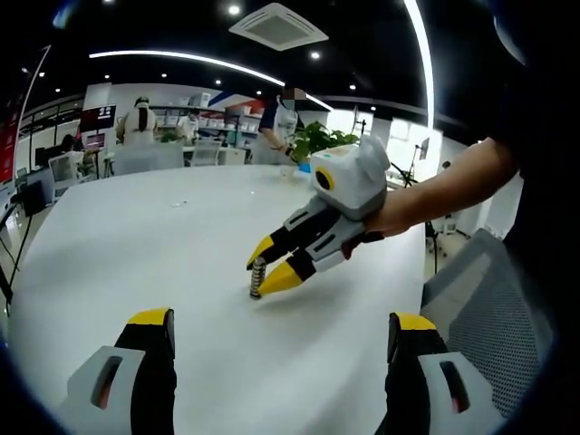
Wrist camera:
[request] At which pixel can you see the plant, and how far away, in m?
[reply] (322, 140), 0.83 metres
